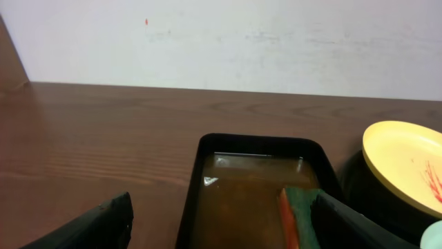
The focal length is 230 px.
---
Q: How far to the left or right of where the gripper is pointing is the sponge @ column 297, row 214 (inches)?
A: 3.3 to the right
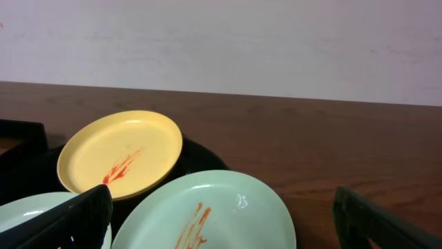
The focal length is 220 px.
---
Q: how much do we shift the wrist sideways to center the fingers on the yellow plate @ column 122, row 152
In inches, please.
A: 6.6 to the left
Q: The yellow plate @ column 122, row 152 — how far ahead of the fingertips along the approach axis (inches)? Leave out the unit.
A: 10.0
